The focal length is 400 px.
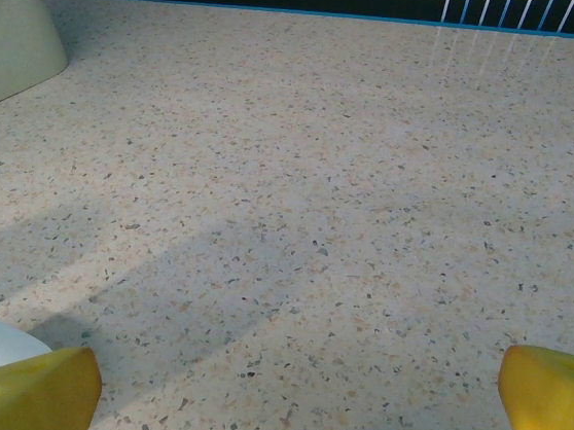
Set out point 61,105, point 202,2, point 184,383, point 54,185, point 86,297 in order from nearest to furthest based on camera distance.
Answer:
point 184,383
point 86,297
point 54,185
point 61,105
point 202,2

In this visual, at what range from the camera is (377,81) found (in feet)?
1.013

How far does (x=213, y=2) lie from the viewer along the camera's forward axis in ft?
1.458

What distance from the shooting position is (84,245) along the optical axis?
20.6 centimetres

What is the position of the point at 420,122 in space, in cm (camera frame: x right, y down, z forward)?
(9.1, -6.3, 27.3)

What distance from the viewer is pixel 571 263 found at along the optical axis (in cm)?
19.5

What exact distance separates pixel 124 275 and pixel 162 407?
0.068 metres

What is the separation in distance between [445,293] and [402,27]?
0.937ft

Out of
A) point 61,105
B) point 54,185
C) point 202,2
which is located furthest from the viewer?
point 202,2

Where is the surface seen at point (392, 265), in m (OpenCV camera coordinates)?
(0.051, 0.025, 0.195)

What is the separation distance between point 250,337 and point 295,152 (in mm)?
124

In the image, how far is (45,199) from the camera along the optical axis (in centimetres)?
22.8

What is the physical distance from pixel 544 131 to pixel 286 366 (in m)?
0.233

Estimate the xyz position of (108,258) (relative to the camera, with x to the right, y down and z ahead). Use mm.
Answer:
(-89, 22, 200)

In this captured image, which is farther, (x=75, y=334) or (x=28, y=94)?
(x=28, y=94)

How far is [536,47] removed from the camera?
1.133 ft

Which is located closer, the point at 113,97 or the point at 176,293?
the point at 176,293

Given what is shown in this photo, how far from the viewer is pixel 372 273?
0.193 metres

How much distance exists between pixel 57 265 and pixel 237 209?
93mm

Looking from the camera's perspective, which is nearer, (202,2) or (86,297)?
(86,297)

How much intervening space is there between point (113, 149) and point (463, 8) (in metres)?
0.354

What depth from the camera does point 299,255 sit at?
0.200 metres

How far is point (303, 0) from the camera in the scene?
42.2 centimetres
